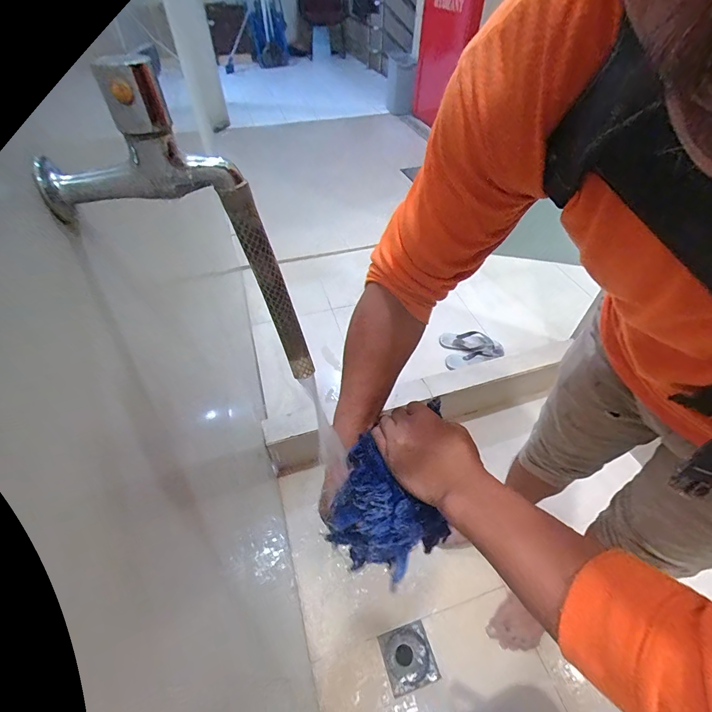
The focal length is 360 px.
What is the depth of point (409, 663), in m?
0.86
